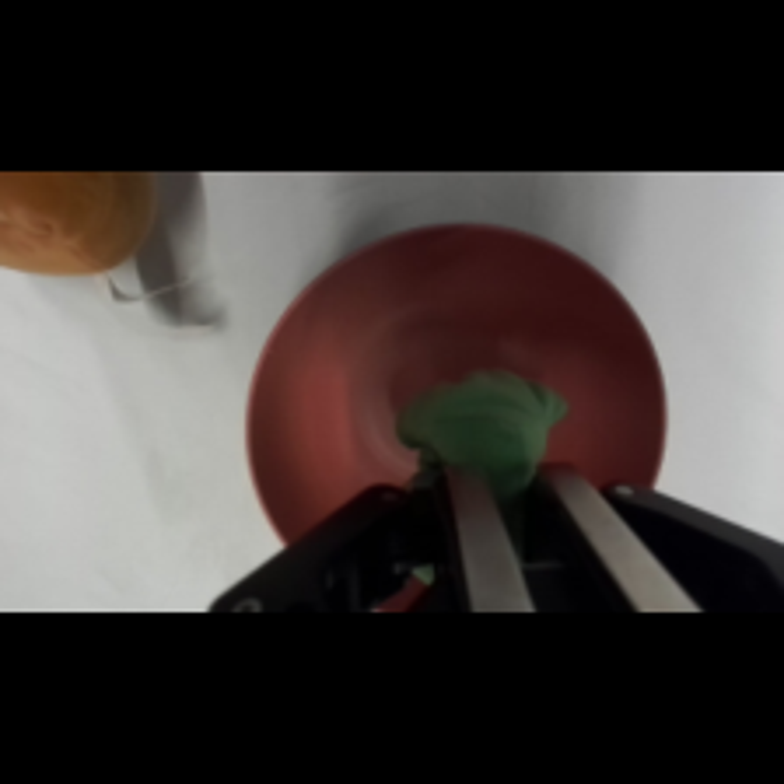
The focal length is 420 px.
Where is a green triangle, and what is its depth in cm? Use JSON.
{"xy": [488, 421], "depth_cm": 13.0}
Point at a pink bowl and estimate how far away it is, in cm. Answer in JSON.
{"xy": [351, 358], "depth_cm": 21.2}
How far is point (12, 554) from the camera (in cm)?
25.0
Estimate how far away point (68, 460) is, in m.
0.237
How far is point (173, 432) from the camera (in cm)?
23.4
